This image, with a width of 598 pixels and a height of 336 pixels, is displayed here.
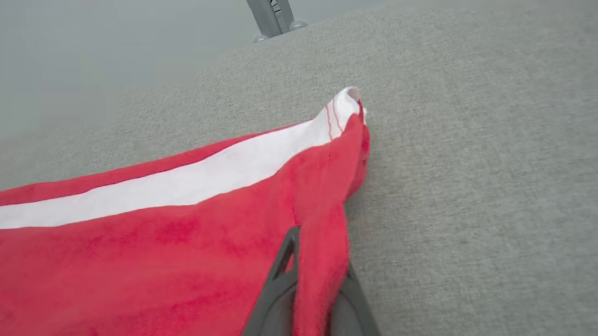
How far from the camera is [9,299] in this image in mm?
155

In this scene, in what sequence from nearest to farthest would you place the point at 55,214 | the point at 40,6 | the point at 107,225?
the point at 107,225 < the point at 55,214 < the point at 40,6

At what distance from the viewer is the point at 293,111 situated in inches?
7.99

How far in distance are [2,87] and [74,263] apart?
0.76 meters

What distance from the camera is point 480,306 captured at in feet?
0.33

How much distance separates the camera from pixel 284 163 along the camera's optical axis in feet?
0.48

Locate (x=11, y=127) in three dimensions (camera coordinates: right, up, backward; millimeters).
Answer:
(-722, 103, -749)

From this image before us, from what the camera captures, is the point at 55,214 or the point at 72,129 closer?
the point at 55,214

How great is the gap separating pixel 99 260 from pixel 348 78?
188 millimetres

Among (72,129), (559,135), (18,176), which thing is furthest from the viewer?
(72,129)

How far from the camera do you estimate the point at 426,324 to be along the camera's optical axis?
0.331 ft

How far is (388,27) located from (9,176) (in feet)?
1.25

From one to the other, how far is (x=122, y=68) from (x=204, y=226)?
0.63m

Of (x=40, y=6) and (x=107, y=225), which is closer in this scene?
(x=107, y=225)

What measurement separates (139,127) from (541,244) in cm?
28.4

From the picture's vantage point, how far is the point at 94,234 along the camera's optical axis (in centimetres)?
16.4

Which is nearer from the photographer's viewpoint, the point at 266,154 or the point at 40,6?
the point at 266,154

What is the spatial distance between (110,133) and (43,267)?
14.3 cm

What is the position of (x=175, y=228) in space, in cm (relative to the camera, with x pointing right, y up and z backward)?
(-6.4, -3.1, -15.2)

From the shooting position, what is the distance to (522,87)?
156mm

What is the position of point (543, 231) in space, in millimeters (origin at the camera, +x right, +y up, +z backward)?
(97, -24, -108)

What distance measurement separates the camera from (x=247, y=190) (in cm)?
15.1

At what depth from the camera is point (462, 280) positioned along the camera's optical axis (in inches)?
4.19
